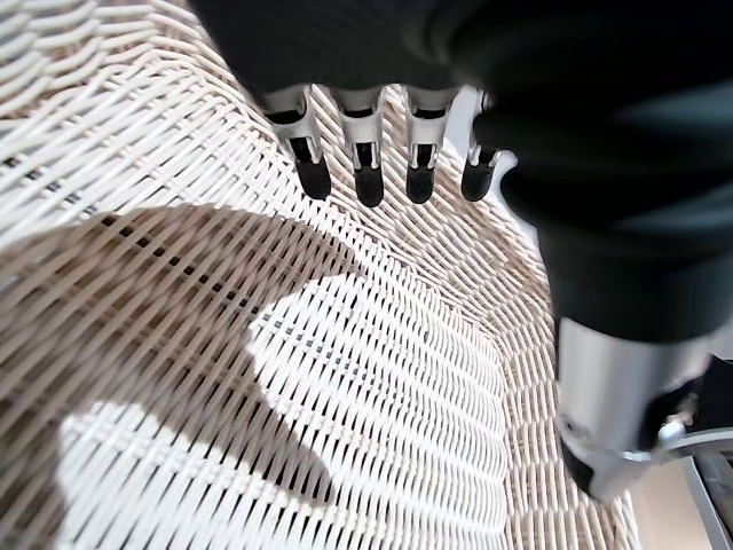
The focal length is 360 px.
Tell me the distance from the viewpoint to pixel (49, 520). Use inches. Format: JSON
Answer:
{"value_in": 3.4}
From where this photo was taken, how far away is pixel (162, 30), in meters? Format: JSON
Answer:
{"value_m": 0.150}
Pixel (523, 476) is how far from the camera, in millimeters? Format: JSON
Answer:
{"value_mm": 217}
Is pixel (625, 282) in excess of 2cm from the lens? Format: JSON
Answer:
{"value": true}
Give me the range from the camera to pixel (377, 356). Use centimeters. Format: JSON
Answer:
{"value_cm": 18.2}
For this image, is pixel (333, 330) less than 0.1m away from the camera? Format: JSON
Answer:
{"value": false}
